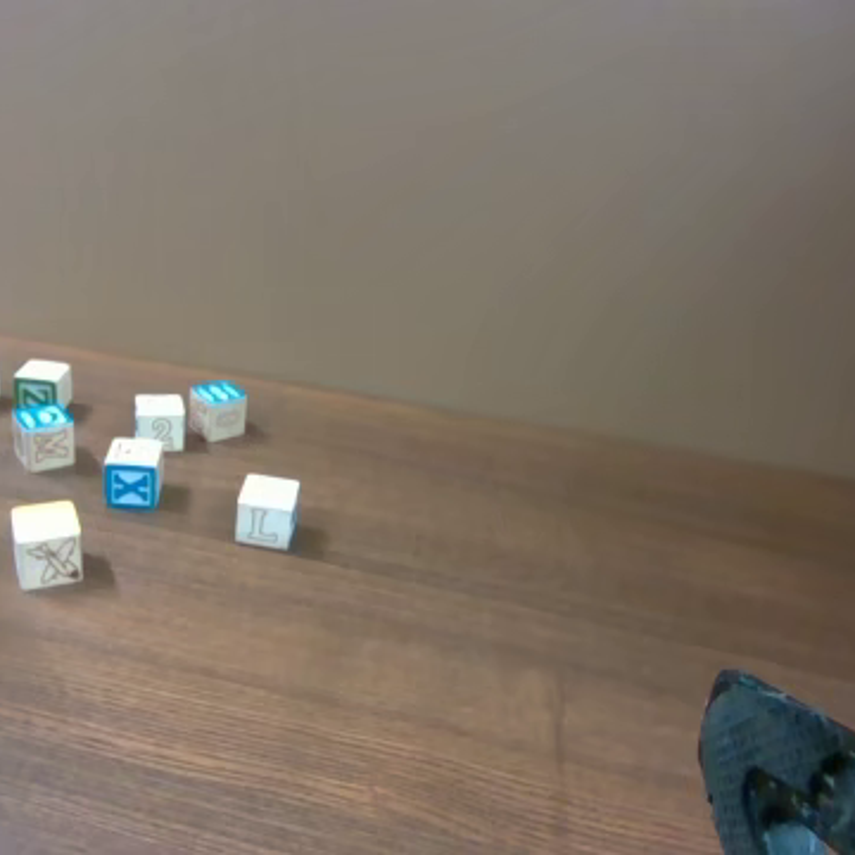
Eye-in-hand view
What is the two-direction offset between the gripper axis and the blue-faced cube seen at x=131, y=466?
11.7 cm to the left, 13.4 cm down

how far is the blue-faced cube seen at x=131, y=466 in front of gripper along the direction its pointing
31.9 cm

